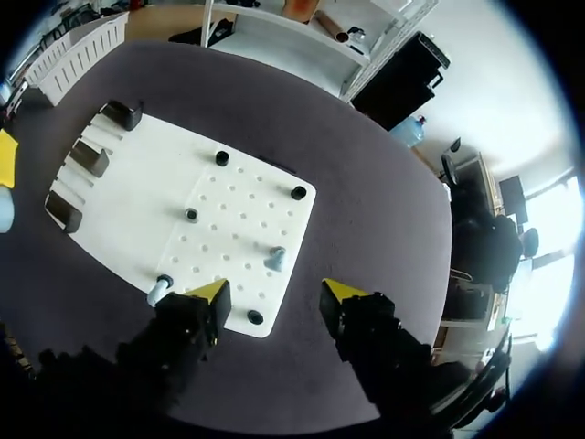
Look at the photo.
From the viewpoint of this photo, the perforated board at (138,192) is 14.3 cm away.
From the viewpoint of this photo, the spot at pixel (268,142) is 20.8 cm away.
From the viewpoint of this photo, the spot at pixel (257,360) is 14.4 cm away.
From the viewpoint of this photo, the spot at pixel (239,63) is 23.3 cm away.
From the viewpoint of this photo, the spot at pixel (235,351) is 14.1 cm away.
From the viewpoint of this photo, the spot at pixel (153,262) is 13.4 cm away.
